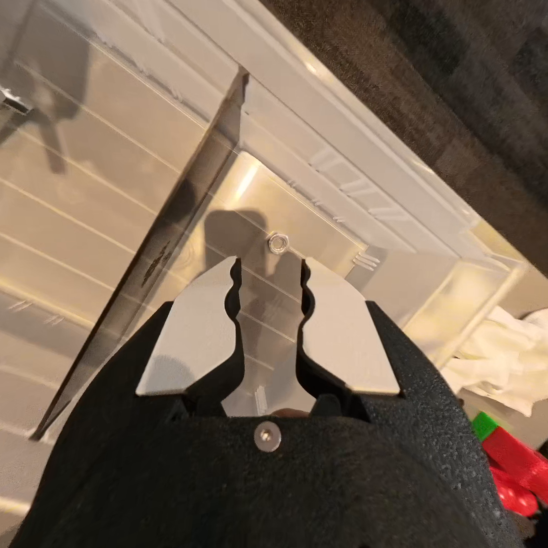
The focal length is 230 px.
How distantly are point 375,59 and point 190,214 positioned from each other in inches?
45.26

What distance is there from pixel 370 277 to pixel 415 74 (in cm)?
117.5

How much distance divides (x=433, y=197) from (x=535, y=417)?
0.39m

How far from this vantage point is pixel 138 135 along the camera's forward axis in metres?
0.15

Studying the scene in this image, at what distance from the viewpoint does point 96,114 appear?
148mm

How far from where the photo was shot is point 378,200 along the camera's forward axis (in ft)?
0.39

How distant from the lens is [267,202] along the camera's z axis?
17.8cm

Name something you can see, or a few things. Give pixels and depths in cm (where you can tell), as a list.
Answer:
- small silver nut (277, 243): 18.6 cm
- divider (177, 213)

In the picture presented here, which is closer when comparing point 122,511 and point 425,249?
point 122,511

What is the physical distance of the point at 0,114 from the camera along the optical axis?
5.59 inches

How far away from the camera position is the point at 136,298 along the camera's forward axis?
0.15 metres

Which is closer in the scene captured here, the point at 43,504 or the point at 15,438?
the point at 43,504

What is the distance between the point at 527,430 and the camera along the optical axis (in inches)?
11.41

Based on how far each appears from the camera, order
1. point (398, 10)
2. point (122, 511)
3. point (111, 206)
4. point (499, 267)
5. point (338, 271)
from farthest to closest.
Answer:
point (398, 10)
point (338, 271)
point (111, 206)
point (499, 267)
point (122, 511)

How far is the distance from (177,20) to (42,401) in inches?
7.81

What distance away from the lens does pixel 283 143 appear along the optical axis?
123 millimetres

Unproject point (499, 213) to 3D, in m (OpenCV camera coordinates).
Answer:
(1.088, -0.290, 1.110)

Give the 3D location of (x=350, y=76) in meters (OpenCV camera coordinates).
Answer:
(0.292, -0.754, 0.880)
